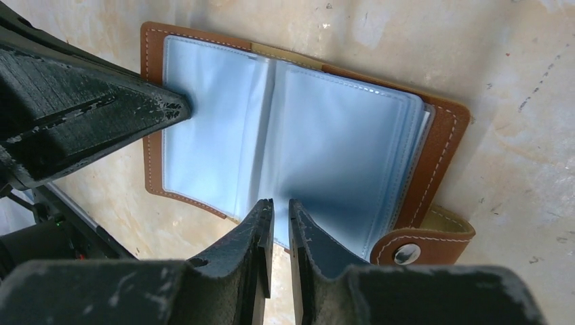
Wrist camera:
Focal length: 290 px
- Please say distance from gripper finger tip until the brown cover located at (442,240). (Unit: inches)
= 3.0
